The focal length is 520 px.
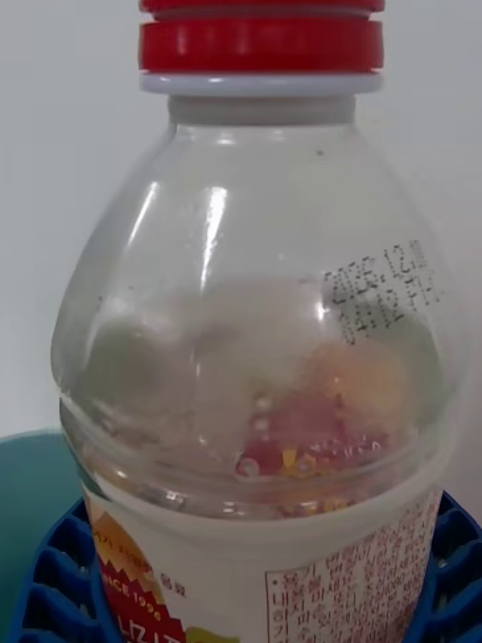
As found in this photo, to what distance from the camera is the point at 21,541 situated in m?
0.358

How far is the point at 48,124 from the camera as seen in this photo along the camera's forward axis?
0.340 m

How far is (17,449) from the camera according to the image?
1.101 feet

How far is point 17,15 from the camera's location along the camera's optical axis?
0.309 m

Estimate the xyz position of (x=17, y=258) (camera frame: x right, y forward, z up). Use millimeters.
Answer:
(-186, 438, 53)

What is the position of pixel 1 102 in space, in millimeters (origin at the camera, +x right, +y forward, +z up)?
(-162, 353, 149)

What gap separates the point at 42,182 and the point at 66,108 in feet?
0.213

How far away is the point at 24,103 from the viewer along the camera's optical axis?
1.122 ft

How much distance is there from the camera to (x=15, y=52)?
1.065ft

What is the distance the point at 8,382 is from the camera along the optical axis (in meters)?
0.564

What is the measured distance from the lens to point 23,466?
1.112ft

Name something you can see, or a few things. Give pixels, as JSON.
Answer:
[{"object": "bottle", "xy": [267, 419]}]
